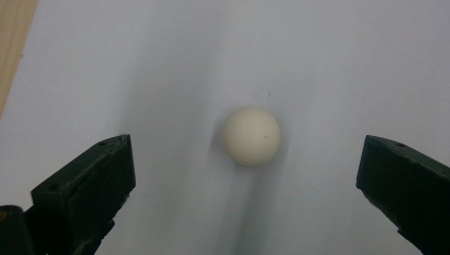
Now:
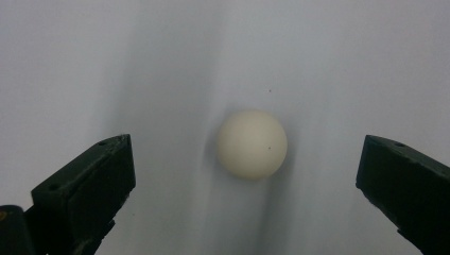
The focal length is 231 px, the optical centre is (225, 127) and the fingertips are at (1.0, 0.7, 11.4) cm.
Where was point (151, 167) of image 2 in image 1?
[155, 162]
